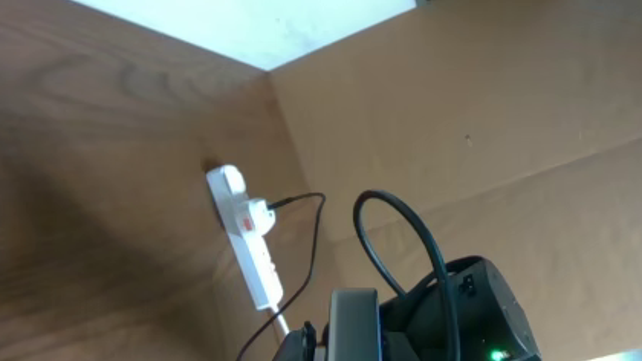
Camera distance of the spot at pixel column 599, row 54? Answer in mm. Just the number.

942

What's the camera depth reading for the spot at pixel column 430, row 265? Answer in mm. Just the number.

1070

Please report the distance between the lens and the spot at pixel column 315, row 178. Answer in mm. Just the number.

1131

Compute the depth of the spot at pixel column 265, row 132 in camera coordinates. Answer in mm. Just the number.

998

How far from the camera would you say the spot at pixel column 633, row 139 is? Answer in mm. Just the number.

933

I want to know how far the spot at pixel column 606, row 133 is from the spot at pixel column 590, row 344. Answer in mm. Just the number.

434

